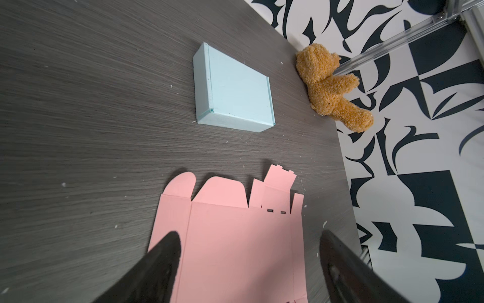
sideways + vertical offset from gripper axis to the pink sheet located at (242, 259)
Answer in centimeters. Left: 0.6 cm, down: 18.7 cm.
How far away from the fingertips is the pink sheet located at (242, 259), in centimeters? 21.4 cm.
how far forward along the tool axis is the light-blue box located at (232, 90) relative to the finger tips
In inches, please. 8.8 in.
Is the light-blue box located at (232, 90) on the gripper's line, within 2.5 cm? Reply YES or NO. NO.
